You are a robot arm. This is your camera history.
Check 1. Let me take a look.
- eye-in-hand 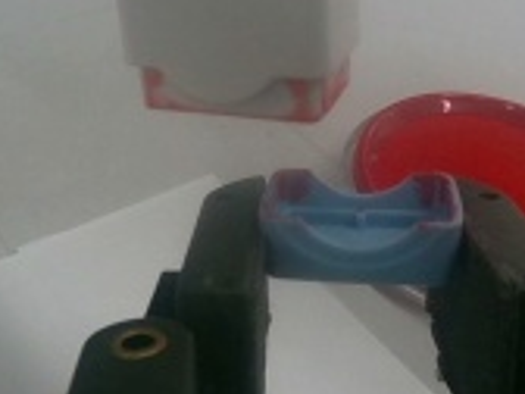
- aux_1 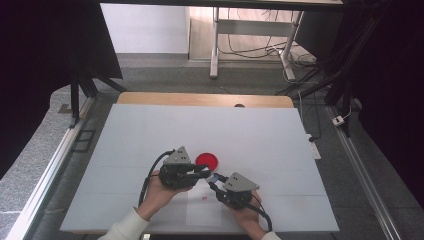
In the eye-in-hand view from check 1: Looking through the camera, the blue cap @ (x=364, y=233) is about 77 millimetres away.
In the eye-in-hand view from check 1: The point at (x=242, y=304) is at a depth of 63 millimetres.
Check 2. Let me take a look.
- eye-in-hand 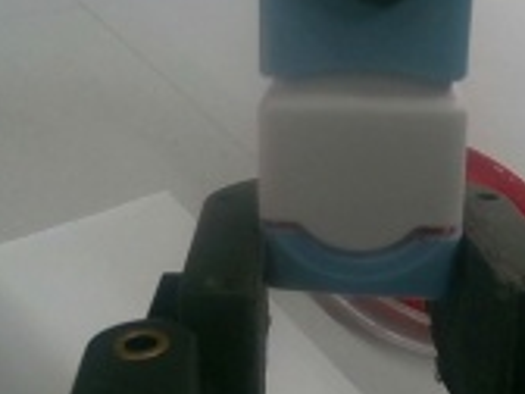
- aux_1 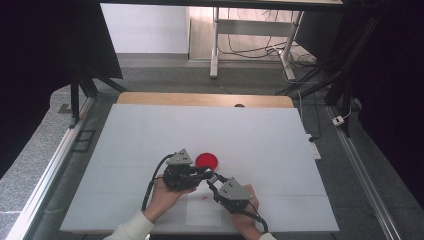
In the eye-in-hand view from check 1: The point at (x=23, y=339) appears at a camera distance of 150 millimetres.
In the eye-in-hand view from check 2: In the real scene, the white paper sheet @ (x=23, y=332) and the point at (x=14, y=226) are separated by 32 millimetres, point to point.
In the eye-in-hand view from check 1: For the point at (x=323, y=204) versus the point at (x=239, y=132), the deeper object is the point at (x=239, y=132).
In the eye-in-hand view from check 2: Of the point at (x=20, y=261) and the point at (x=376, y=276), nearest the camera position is the point at (x=376, y=276).
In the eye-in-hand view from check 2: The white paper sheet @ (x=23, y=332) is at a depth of 147 millimetres.
